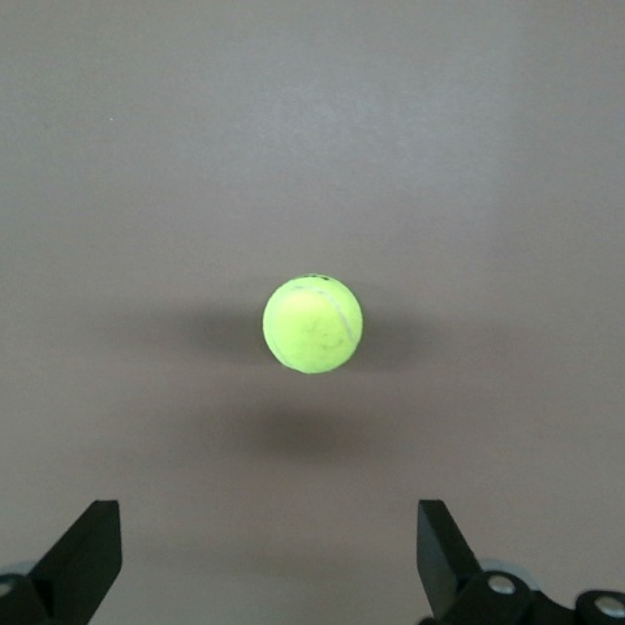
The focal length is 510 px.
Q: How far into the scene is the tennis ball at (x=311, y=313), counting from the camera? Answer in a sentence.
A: The tennis ball at (x=311, y=313) appears at a camera distance of 31.2 cm.
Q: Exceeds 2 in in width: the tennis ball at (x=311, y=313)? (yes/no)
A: Yes
